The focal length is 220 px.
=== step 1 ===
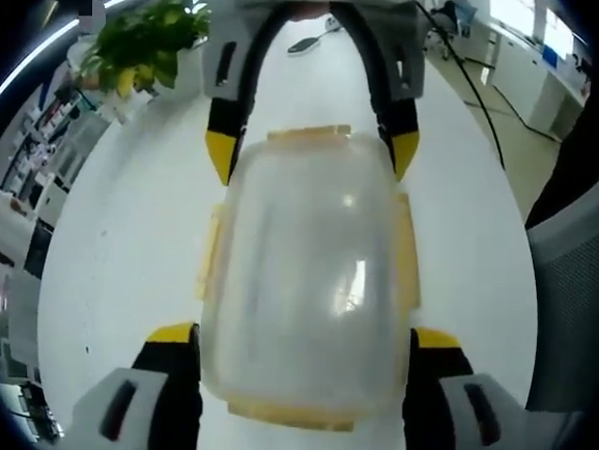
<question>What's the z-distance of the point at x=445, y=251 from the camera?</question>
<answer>15.8 cm</answer>
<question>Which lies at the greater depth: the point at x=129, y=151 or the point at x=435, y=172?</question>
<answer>the point at x=129, y=151</answer>
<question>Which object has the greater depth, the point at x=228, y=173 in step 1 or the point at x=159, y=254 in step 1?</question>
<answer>the point at x=159, y=254 in step 1</answer>
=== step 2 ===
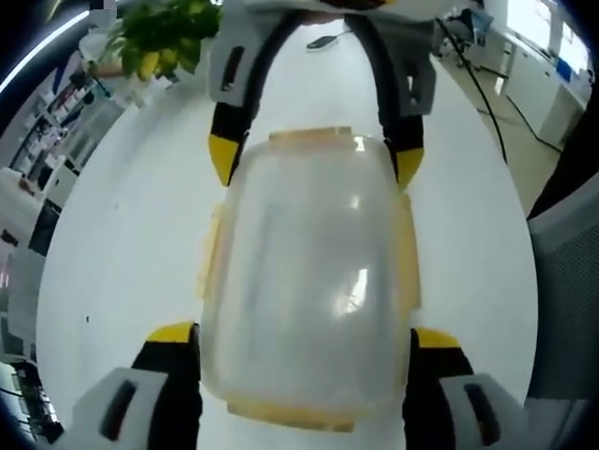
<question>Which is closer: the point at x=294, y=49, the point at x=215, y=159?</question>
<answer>the point at x=215, y=159</answer>
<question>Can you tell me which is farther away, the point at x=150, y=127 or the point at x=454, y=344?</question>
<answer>the point at x=150, y=127</answer>
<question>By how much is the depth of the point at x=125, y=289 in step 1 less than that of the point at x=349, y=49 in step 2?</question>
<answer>17.4 cm</answer>
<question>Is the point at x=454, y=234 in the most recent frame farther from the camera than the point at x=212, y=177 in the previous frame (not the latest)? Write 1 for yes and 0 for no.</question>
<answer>0</answer>
